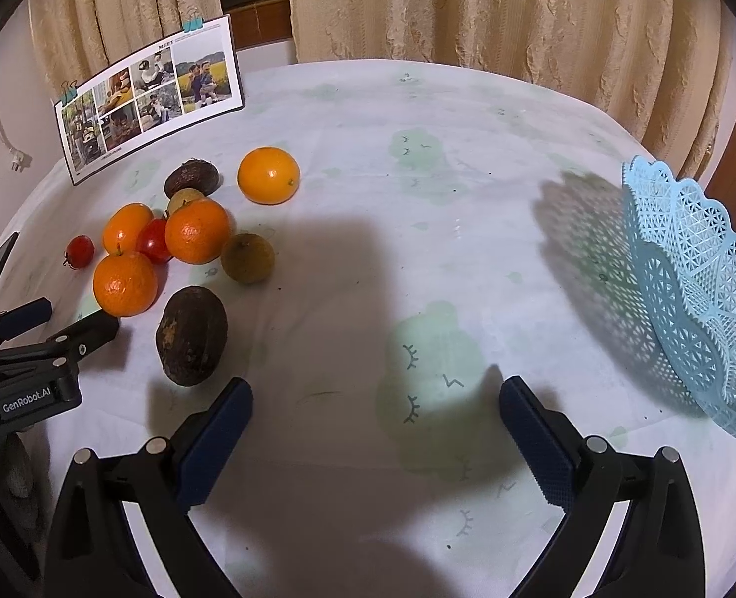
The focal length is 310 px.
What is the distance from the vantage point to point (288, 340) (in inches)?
4.99

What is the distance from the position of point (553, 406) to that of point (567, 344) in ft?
0.104

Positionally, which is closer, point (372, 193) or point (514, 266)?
point (514, 266)

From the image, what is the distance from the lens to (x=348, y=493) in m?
0.091

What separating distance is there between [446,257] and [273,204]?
0.109m

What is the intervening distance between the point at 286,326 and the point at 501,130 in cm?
26.7

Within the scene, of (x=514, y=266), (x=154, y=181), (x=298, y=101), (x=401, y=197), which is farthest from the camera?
(x=298, y=101)

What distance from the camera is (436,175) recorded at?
0.194 m

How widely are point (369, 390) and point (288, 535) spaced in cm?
6.5

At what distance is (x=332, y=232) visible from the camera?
163 mm

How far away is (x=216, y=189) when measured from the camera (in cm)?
19.9

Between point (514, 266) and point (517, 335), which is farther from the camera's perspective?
point (514, 266)

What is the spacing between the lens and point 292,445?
0.102m

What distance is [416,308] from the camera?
0.435 ft

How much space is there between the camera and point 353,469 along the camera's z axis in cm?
9.6

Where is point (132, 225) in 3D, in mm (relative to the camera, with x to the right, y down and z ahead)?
(-150, -46, 148)

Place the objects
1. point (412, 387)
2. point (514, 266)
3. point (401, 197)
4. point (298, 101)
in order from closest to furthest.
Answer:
point (412, 387) → point (514, 266) → point (401, 197) → point (298, 101)

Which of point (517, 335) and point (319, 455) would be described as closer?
point (319, 455)

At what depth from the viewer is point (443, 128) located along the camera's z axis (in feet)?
0.793

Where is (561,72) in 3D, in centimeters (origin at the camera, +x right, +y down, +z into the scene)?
(47.6, -55.7, 48.0)

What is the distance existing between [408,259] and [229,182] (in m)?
0.152

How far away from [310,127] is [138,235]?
181mm

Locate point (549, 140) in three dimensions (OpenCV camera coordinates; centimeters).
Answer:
(18.6, -16.2, 24.1)
